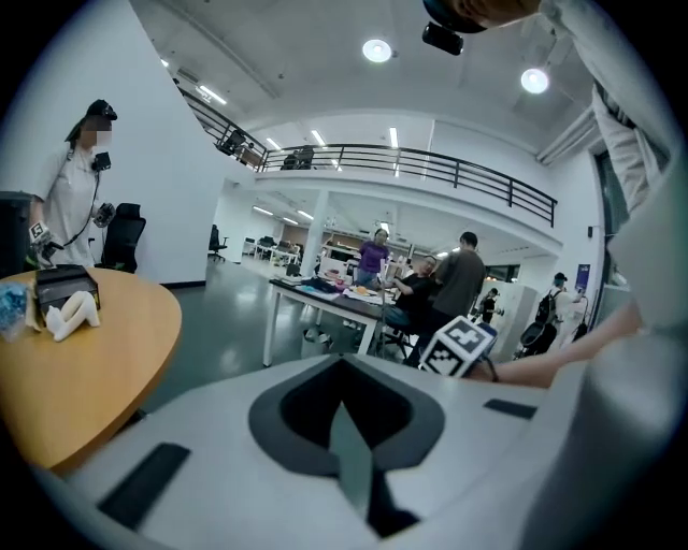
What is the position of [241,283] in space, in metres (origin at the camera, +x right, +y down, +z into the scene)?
(-2.081, 0.161, 2.956)

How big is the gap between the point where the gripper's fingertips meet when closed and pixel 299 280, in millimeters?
1044

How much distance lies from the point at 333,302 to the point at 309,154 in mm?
4099

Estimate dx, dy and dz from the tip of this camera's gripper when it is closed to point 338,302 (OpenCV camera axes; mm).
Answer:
(-46, 112, 859)

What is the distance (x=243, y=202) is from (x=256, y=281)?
318.5cm

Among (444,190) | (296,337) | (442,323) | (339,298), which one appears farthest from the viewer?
(444,190)

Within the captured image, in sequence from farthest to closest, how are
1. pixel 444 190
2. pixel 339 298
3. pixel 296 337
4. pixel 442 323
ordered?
pixel 444 190
pixel 296 337
pixel 442 323
pixel 339 298

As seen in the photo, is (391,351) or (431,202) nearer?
(391,351)

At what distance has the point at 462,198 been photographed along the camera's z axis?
2.313 meters

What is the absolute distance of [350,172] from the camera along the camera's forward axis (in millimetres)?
2889

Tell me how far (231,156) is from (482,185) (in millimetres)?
5871

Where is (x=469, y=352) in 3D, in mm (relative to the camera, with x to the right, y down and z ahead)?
(161, 101, 167)

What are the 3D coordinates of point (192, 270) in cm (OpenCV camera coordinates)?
(-232.1, -7.6, 195.5)

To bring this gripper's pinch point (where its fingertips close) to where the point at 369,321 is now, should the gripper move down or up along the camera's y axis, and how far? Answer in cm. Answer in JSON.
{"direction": "down", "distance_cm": 21.8}

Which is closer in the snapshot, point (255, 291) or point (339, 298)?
point (339, 298)

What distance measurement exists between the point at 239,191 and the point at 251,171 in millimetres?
1007

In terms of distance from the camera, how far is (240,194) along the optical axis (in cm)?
439.5

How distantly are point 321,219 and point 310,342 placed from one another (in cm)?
273.0

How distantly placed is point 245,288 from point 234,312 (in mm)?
1021

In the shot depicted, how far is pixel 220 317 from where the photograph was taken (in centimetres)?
161.1

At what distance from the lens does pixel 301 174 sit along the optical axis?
10.714 ft

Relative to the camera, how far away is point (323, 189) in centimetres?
327.5

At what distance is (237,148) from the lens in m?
2.988

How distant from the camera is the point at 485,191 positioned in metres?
2.353

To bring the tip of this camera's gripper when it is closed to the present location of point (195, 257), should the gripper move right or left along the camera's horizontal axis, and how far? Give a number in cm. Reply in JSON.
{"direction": "left", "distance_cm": 226.6}

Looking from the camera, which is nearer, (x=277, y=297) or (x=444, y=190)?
(x=277, y=297)

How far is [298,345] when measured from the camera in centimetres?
163.5
